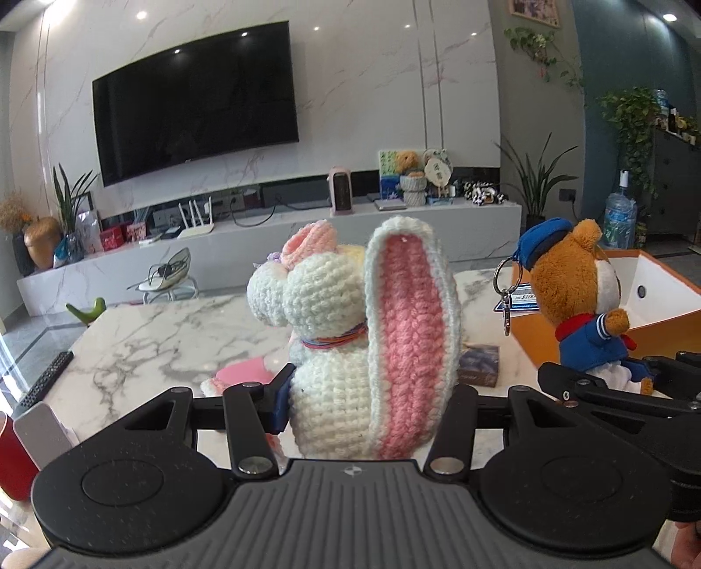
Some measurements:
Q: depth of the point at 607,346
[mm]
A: Approx. 133mm
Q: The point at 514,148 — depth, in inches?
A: Approx. 69.3in
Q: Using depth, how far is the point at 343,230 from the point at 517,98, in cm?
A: Approx. 143.1cm
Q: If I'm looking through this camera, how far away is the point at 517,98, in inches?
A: Approx. 63.5in
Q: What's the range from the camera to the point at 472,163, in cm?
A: Approx. 177.6cm
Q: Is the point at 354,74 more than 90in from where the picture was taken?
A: No
